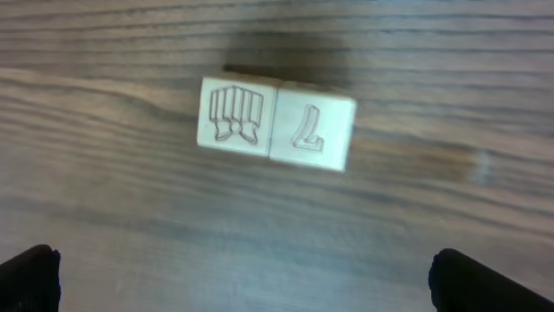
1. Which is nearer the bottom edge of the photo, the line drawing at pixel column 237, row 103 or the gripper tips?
The gripper tips.
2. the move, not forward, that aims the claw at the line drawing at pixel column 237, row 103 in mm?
7mm to the left, 20mm up.
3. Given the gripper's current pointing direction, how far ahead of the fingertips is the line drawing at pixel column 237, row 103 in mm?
67mm.
